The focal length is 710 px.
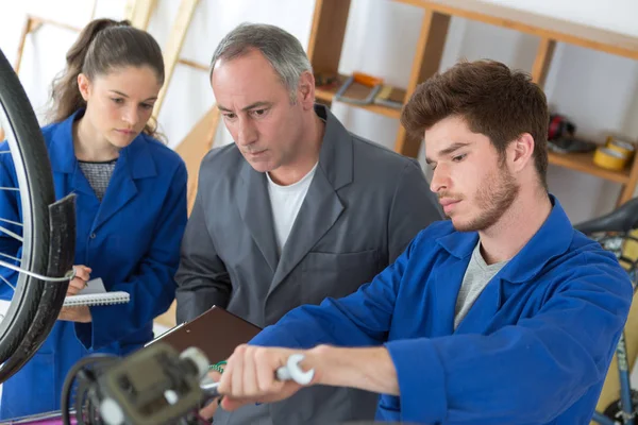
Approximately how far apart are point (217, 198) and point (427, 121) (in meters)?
0.68

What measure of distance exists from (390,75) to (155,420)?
8.62 feet

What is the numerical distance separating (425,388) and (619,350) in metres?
1.97

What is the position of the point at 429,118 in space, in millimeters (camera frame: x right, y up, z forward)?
(177, 151, 1146)

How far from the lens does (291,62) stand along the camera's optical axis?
4.92ft

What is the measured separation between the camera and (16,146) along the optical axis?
2.63 feet

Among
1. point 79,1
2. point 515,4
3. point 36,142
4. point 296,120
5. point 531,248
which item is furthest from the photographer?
point 79,1

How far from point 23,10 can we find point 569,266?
321 cm

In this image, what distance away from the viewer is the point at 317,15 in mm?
2723

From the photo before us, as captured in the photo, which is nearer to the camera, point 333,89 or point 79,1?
point 333,89

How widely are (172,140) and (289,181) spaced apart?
76.9 inches

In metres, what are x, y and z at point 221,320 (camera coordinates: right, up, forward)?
(-0.17, -0.18, 1.22)

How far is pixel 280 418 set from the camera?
148cm

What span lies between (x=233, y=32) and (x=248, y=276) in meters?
0.54

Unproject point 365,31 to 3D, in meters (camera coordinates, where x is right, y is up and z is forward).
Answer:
(0.19, 0.76, 3.00)

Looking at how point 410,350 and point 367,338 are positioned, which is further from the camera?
point 367,338

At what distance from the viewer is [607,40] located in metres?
2.43

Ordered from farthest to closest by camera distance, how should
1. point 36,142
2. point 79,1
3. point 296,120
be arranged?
point 79,1 > point 296,120 > point 36,142

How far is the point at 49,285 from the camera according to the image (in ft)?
2.73

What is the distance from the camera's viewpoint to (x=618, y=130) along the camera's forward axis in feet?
8.96

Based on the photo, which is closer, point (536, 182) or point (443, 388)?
point (443, 388)

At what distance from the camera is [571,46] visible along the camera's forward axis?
2.72 m

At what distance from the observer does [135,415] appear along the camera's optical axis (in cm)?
54
